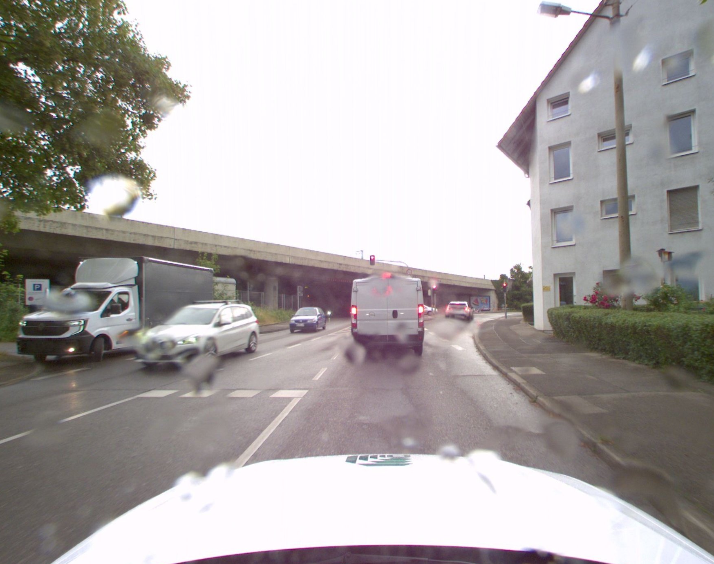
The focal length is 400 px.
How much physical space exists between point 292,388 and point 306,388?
25cm

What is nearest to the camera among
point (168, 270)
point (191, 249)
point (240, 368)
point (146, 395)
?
point (146, 395)

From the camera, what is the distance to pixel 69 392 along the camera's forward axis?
24.0ft

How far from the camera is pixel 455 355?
36.6ft

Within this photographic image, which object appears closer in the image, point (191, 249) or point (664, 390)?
point (664, 390)

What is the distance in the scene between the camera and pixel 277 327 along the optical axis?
2514 centimetres

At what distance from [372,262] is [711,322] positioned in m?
36.0

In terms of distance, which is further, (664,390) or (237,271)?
(237,271)

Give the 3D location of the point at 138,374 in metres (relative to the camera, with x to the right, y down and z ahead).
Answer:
(-4.84, 2.06, 8.92)

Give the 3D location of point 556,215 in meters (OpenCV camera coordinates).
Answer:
(8.59, -2.81, 16.88)

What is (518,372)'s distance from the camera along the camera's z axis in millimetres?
7502

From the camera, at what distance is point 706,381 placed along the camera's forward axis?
5.81m

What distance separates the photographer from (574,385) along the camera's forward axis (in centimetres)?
609

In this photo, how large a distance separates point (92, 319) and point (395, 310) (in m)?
8.59

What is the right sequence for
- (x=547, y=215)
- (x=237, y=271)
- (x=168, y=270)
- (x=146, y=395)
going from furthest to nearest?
(x=237, y=271) > (x=547, y=215) > (x=168, y=270) > (x=146, y=395)

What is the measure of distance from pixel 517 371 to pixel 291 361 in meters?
5.52

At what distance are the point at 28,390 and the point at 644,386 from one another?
10833 mm

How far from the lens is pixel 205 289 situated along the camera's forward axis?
1766cm

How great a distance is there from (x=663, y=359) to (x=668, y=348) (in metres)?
0.36

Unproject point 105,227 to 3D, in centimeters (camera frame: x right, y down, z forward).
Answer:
(-1798, -378, 2943)

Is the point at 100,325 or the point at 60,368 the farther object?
the point at 100,325

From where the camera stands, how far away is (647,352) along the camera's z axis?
24.6 feet

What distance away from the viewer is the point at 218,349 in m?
10.8
